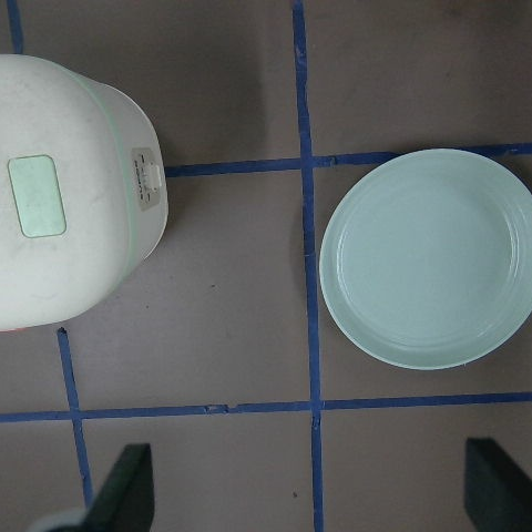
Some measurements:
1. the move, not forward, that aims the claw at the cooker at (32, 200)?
14.5 cm left and 8.4 cm up.
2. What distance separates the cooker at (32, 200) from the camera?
About 28.9 cm.
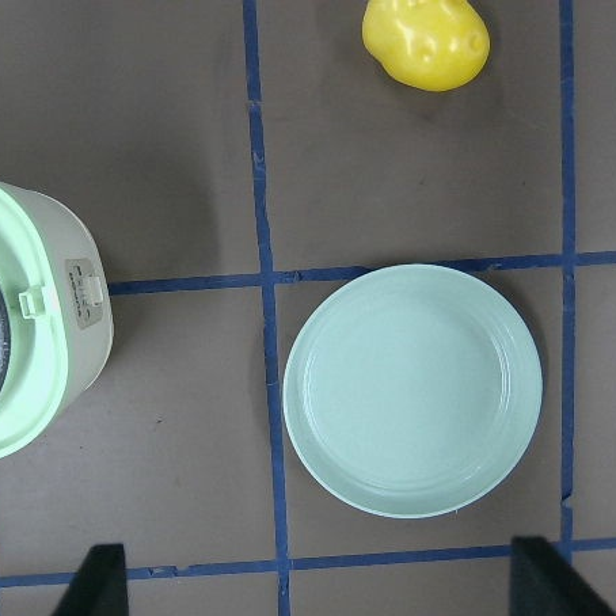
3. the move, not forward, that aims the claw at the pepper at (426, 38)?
9.6 cm right and 23.0 cm up.
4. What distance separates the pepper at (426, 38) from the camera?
About 43.1 cm.
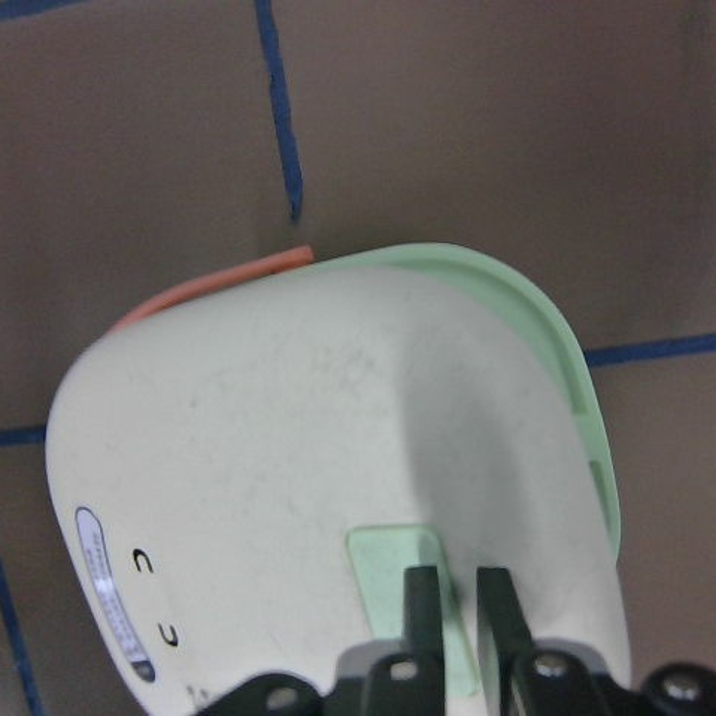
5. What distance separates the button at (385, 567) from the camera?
About 18.7 cm.
